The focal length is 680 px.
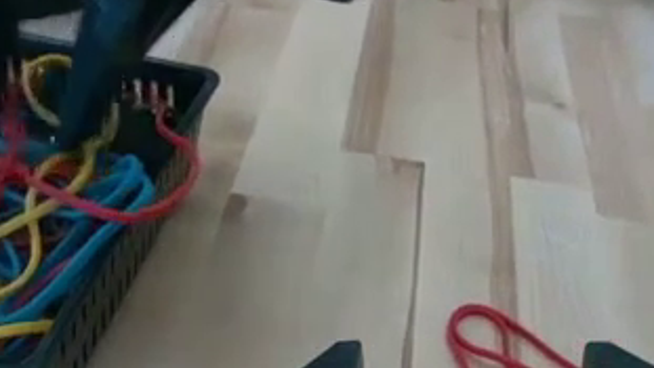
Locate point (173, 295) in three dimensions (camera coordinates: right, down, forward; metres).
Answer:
(-0.059, 0.044, 0.271)

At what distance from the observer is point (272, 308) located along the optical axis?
0.27m

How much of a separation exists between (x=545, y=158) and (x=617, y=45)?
0.502 ft

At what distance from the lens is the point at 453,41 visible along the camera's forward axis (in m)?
0.44

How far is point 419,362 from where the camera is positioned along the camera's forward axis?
25.2 cm

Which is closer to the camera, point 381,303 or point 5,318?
point 5,318

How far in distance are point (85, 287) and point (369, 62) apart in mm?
246

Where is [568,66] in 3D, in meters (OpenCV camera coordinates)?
(0.155, -0.075, 0.429)

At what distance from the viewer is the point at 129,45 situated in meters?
0.23

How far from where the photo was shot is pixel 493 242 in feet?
0.99

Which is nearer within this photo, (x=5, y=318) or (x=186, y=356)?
(x=5, y=318)

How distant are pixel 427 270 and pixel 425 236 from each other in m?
0.02

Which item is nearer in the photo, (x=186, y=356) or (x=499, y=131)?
(x=186, y=356)

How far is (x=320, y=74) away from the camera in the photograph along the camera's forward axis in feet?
1.30

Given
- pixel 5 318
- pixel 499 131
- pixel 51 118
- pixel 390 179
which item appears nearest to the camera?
pixel 5 318

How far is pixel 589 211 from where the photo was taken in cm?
32.4

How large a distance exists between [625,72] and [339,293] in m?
0.27

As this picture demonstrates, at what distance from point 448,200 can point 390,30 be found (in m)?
0.16

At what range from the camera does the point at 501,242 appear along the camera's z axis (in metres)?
0.30

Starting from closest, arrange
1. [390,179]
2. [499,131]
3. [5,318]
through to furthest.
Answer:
[5,318], [390,179], [499,131]

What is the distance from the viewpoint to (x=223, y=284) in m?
0.28

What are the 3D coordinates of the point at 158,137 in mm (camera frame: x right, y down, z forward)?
(-62, -17, 269)

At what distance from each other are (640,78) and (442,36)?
0.13 metres
